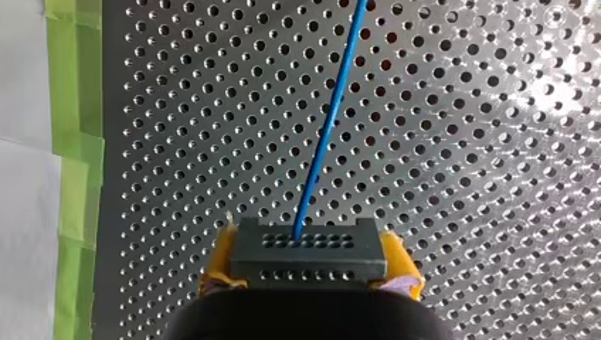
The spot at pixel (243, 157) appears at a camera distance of 36.8 centimetres.
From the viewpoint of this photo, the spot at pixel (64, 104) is 37.9 centimetres away.
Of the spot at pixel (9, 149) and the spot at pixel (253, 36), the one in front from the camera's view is the spot at pixel (253, 36).
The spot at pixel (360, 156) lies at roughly 35.2 centimetres from the camera.
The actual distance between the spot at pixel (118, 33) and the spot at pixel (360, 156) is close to 22.4 centimetres.
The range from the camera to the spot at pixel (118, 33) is 35.4 centimetres.
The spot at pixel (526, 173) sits 33.6 centimetres from the camera.
